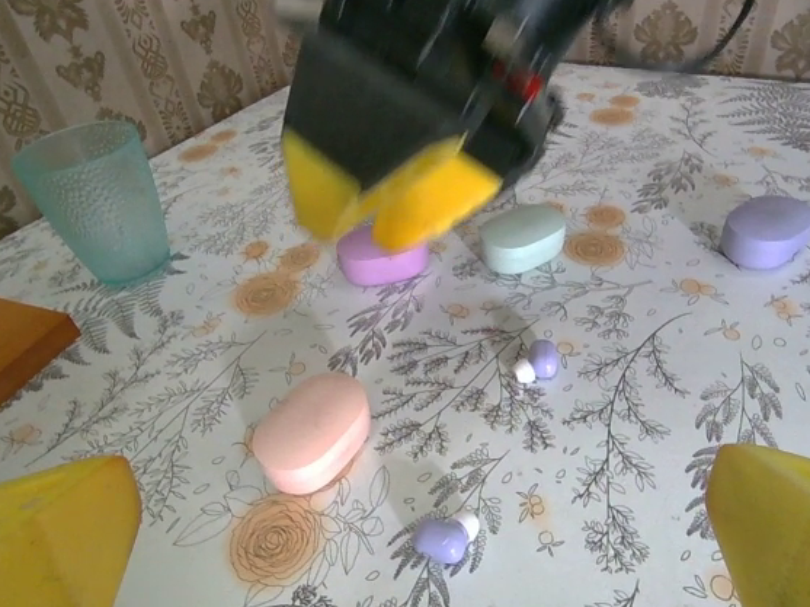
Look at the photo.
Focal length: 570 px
### For my lab report, what is the width of the mint case at (524, 239)? A rough figure will do. Reply in plain English.
Approximately 6 cm.

### The shut pink charging case at (311, 431) less wide than 10 cm?
Yes.

### Tell me how far into the scene the shut pink charging case at (311, 431) sits, measured from the camera. A rough figure will do. Reply in plain English.
Close to 25 cm.

### What's the distance between the lilac case at (767, 230) and the shut pink charging case at (311, 431)? A rough figure will do. Reply in plain English.
It comes to 28 cm.

### depth from camera for the lilac case at (767, 230)
A rough figure will do. Reply in plain English.
Approximately 33 cm.

